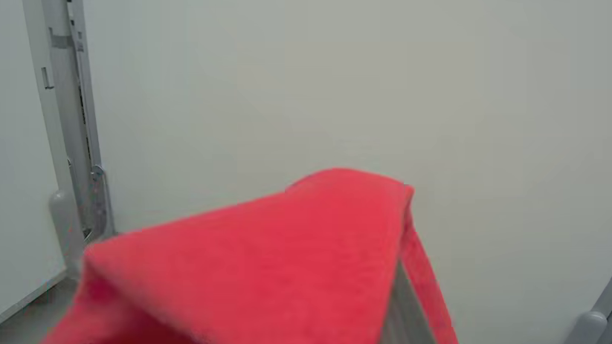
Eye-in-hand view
Which is nearer in depth, point (422, 111) or point (269, 186)?
=> point (422, 111)
Which has the larger depth value, point (523, 315) or point (556, 65)?
=> point (523, 315)
How far is point (5, 14) from me, looking through this camera?
=> around 505 mm
Check if point (139, 33) is closer to camera than point (611, 215). (Y/N)
=> N
Not the pixel distance, the real one: how far is point (5, 14) from point (139, 33)?
=> around 180 mm
